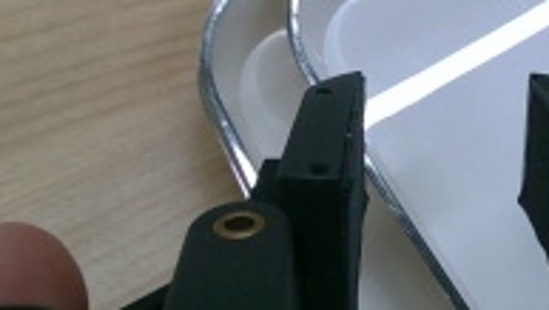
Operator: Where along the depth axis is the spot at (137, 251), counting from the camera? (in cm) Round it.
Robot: 14 centimetres.
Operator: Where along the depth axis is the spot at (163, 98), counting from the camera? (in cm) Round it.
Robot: 15 centimetres.
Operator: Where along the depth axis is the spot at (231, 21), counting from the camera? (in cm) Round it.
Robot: 12 centimetres.
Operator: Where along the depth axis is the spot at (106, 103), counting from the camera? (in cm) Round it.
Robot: 15 centimetres.
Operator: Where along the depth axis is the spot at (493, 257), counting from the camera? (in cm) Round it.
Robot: 11 centimetres.
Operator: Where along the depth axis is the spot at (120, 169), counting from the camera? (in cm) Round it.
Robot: 14 centimetres.
